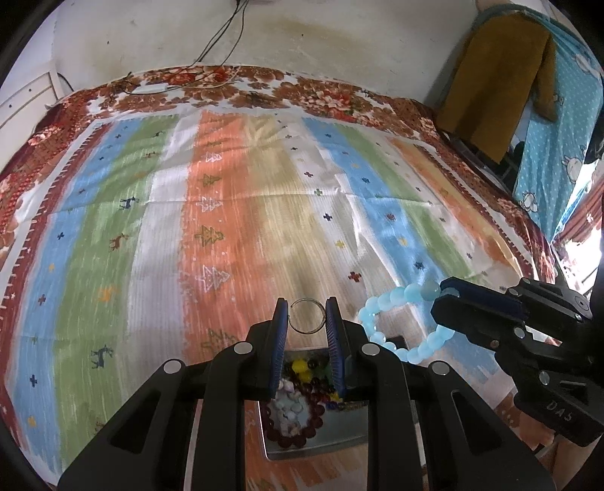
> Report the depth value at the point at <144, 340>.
Roughly 7.3 in.
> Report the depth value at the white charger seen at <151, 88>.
Roughly 22.5 in.
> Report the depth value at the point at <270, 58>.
Roughly 29.8 in.
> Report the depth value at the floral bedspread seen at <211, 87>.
Roughly 25.7 in.
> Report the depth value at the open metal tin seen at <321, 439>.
Roughly 6.7 in.
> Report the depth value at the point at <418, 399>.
Roughly 2.4 in.
